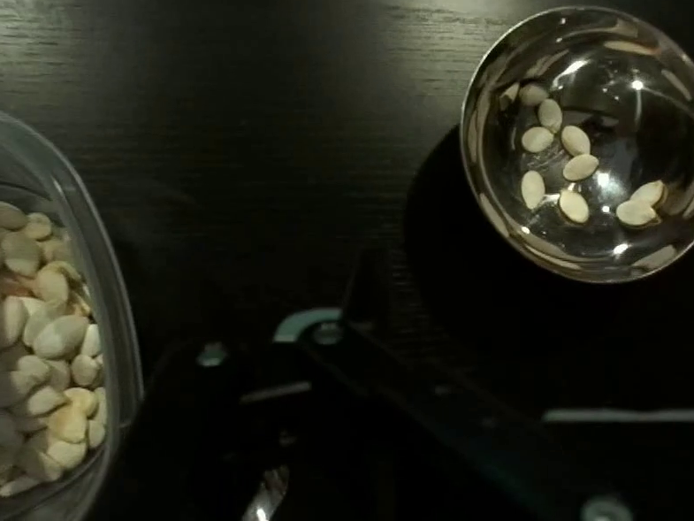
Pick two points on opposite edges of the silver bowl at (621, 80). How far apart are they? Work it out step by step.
Actual size ≈ 12.1 cm
Opposite edges: (493, 45), (692, 244)
Apparent size = √((692 - 493)² + (244 - 45)²) = 281 px
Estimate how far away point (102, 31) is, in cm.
30.4
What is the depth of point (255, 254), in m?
0.303
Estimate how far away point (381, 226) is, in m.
0.315
